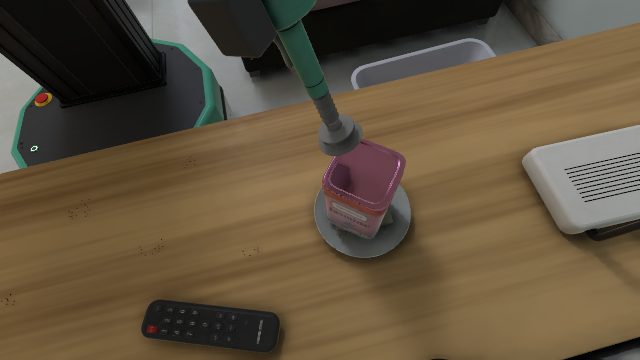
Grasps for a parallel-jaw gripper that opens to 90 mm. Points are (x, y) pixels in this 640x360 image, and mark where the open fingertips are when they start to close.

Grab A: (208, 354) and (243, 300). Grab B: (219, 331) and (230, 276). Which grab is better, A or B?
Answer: A

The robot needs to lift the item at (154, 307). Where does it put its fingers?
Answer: [[205, 355], [219, 296]]

